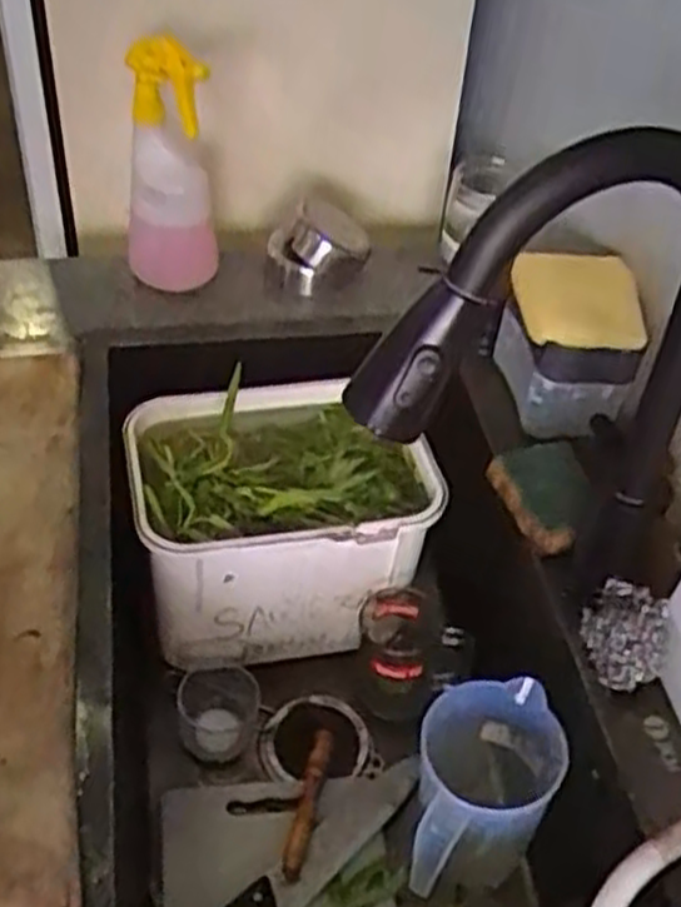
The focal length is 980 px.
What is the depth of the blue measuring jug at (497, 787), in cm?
79.6
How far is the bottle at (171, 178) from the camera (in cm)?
99.6
